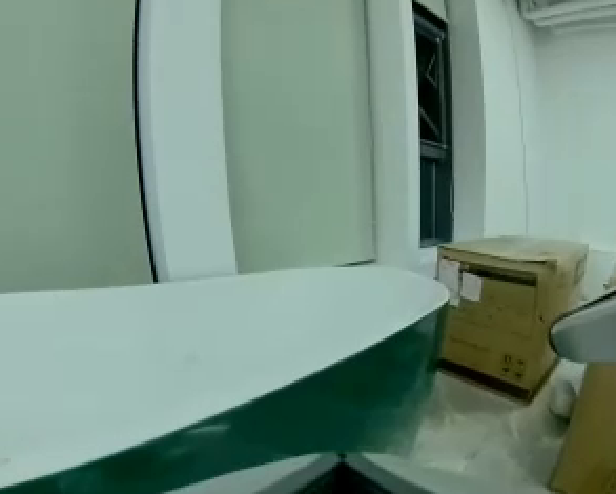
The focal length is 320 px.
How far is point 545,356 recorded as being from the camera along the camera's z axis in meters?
0.908

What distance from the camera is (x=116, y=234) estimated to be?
858 mm

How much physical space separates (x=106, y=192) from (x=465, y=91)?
197.9cm

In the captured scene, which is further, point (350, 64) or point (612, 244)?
point (612, 244)

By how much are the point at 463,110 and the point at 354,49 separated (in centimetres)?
90.4

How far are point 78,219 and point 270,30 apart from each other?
0.908 m

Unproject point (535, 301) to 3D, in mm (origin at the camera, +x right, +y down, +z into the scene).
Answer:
(720, 156, 854)

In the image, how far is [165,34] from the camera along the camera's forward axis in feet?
2.502

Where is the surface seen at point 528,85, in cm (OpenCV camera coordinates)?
(178.5, -141.5, 220.0)

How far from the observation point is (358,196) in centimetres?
140.9

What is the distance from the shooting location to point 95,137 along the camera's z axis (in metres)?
0.802

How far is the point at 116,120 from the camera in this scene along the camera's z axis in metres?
0.833

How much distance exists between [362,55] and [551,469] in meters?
1.722

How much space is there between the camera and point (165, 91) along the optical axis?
0.783 m

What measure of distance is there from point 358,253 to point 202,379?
900 millimetres

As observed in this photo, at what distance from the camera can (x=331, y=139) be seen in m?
1.292

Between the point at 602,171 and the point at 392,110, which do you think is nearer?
the point at 392,110

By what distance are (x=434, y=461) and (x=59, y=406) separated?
958mm

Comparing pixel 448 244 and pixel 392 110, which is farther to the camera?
pixel 392 110

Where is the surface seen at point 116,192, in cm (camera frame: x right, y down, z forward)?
(-54.5, -16.7, 85.1)

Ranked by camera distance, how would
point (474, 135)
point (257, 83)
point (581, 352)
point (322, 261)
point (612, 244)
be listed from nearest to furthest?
1. point (581, 352)
2. point (257, 83)
3. point (322, 261)
4. point (474, 135)
5. point (612, 244)

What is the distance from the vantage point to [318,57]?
1218 millimetres

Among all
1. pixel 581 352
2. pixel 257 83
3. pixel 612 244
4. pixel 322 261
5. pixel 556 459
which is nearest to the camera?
pixel 581 352
